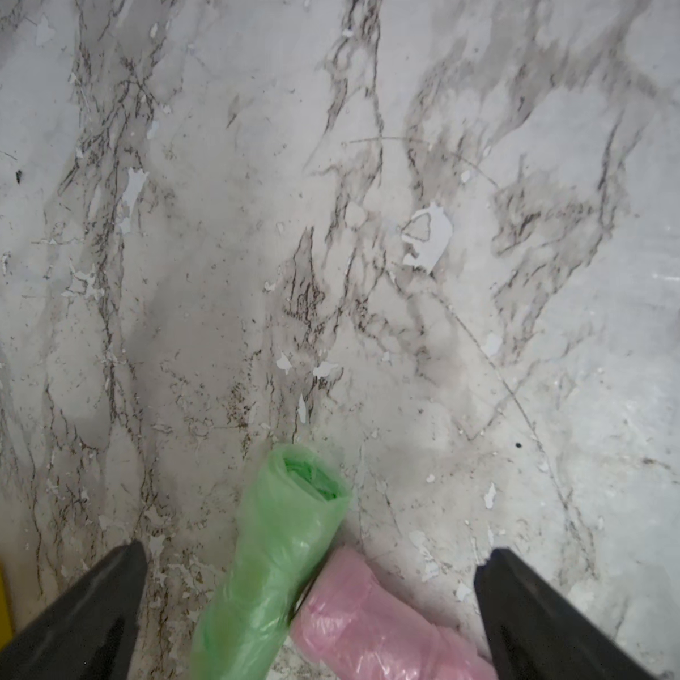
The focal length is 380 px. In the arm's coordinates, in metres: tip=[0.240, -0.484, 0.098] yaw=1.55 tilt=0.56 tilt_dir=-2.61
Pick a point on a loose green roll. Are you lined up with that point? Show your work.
Loose green roll: at (280, 548)
Spot straight below the gripper: (362, 464)
Offset right in the image ≈ -0.027 m
Offset up in the image ≈ -0.024 m
Image right, in the arm's axes = (cos(yaw), sin(yaw)) = (cos(1.55), sin(1.55)) = (0.021, 1.000)
Image up, in the arm's axes = (-sin(yaw), cos(yaw)) = (-1.000, 0.021)
Move = offset right · image right + offset up · image up = -0.027 · (0.021, 1.000) + (-0.024) · (-1.000, 0.021) = (0.023, -0.028) m
Target = tip + move = (0.240, -0.484) + (0.023, -0.028) = (0.263, -0.512) m
Length of the move = √(0.023² + (-0.028)²) = 0.036 m
Lined up (within 0.02 m)? 0.036 ≥ 0.02, so no
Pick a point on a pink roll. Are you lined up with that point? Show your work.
Pink roll: at (375, 636)
Spot straight below the gripper: (362, 464)
Offset right in the image ≈ 0.008 m
Offset up in the image ≈ -0.058 m
Image right, in the arm's axes = (cos(yaw), sin(yaw)) = (cos(1.55), sin(1.55)) = (0.021, 1.000)
Image up, in the arm's axes = (-sin(yaw), cos(yaw)) = (-1.000, 0.021)
Move = offset right · image right + offset up · image up = 0.008 · (0.021, 1.000) + (-0.058) · (-1.000, 0.021) = (0.058, 0.007) m
Target = tip + move = (0.240, -0.484) + (0.058, 0.007) = (0.298, -0.477) m
Length of the move = √(0.058² + 0.007²) = 0.058 m
Lined up (within 0.02 m)? 0.058 ≥ 0.02, so no
